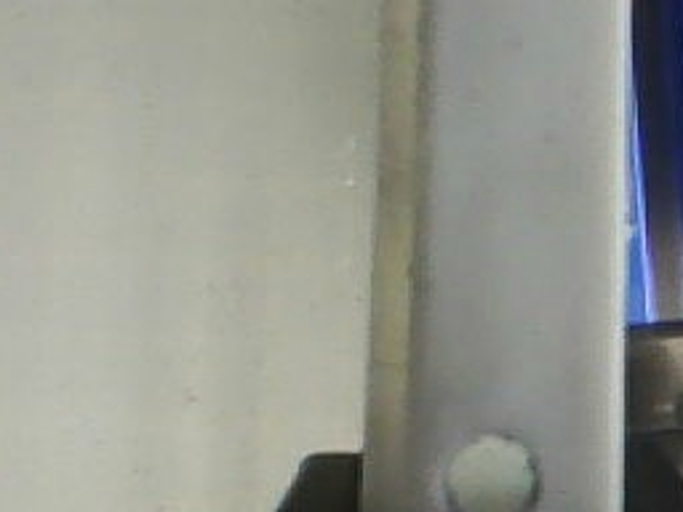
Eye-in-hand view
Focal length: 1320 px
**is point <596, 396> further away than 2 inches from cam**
yes

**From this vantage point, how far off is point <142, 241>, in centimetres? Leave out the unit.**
29.6

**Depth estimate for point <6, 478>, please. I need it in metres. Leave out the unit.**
0.300

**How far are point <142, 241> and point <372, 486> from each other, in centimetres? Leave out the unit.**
21.2

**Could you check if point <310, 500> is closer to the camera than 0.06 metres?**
no

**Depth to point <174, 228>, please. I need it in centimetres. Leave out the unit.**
29.5

